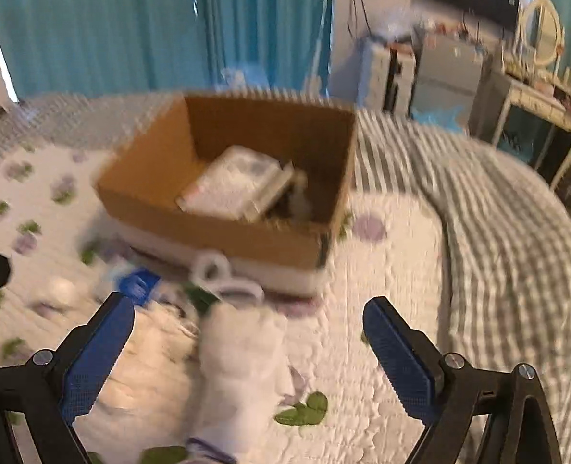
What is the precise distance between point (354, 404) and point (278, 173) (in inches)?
9.42

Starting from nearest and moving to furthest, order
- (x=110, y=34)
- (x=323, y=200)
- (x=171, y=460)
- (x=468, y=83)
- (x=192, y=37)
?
(x=171, y=460), (x=323, y=200), (x=110, y=34), (x=468, y=83), (x=192, y=37)

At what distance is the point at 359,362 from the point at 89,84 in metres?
1.398

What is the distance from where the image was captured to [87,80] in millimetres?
951

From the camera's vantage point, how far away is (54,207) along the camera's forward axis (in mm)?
345

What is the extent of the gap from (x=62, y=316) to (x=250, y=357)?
221 mm

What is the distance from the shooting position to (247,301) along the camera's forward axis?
0.259m

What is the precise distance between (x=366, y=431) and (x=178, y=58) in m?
1.976

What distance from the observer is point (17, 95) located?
0.634 meters

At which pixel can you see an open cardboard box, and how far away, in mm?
[201, 222], 213 mm

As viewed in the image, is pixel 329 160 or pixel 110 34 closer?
pixel 329 160

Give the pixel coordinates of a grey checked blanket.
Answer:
(504, 237)

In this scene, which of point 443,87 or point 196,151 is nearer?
point 196,151

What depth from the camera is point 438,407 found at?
0.193 feet

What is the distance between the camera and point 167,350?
236 mm

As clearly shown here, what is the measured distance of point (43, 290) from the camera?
23.9 cm

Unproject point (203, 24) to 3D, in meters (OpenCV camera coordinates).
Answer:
(-0.551, -1.489, 1.684)

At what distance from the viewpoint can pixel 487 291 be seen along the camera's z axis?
26.5 centimetres

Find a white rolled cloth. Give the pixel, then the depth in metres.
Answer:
(244,376), 0.195 metres

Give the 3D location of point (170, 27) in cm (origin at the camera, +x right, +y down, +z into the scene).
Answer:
(-65.1, -122.3, 136.0)
